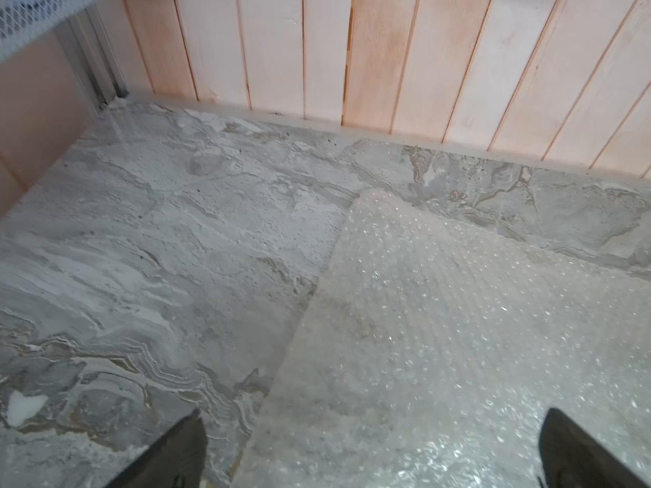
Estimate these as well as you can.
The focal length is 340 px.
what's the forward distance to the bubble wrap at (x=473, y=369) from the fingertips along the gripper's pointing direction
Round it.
0.12 m along the approach axis.

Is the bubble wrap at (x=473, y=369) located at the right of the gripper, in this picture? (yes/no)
yes

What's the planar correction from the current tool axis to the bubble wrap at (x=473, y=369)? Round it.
The gripper should go 0.08 m to the right and 0.11 m down.

